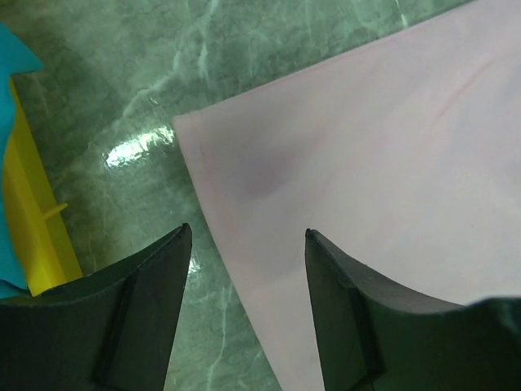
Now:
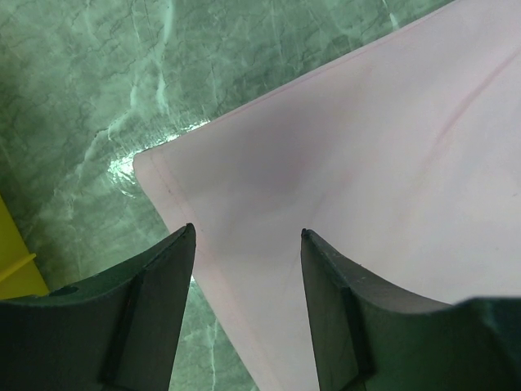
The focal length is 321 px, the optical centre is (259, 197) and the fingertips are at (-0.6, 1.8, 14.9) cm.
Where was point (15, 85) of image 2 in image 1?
[63, 37]
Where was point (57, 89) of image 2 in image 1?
[104, 45]
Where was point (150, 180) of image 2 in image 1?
[185, 140]
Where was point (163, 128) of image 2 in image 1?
[201, 93]
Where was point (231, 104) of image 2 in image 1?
[264, 77]
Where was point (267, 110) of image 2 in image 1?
[295, 86]
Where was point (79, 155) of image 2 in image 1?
[118, 111]
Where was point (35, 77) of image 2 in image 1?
[84, 31]
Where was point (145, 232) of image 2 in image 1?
[173, 192]
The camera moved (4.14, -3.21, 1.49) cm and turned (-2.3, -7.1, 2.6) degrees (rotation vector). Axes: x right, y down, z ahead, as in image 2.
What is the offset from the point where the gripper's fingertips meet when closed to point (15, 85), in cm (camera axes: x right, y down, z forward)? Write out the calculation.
Same point in image 1: (63, 37)
Lens distortion: small
Without the rotation = (63, 37) rotated by (2.3, 7.1, -2.6) degrees = (104, 40)
Shift in x = 104 - 15 = 89 px
Pixels from centre = 104 - 259 = -155 px
Depth = (focal length · move right - pixels from centre · move ahead) / shift = (321 · 4.14 - (-155) · 1.49) / 89 = (1328.94 - (-230.95)) / 89 = 1559.89 / 89 = 17.5 cm
Right of the camera ≈ -13.5 cm
Down from the camera ≈ -6.2 cm
From the fingertips = (right, down, depth) - fingertips = (-13.5, -6.2, 17.5) - (-0.6, 1.8, 14.9) = (-12.9, -8.0, 2.6) cm
Between the fingers? no
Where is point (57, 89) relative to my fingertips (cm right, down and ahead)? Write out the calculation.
Same point in image 1: (104, 45)
Lens distortion: small
Without the rotation = (104, 45) rotated by (2.3, 7.1, -2.6) degrees = (141, 43)
Shift in x = 141 - 57 = 84 px
Pixels from centre = 141 - 259 = -118 px
Depth = (focal length · move right - pixels from centre · move ahead) / shift = (321 · 4.14 - (-118) · 1.49) / 84 = (1328.94 - (-175.82)) / 84 = 1504.76 / 84 = 17.9 cm
Right of the camera ≈ -11.4 cm
Down from the camera ≈ -6.1 cm
From the fingertips = (right, down, depth) - fingertips = (-11.4, -6.1, 17.9) - (-0.6, 1.8, 14.9) = (-10.8, -7.9, 3.0) cm
Between the fingers? no
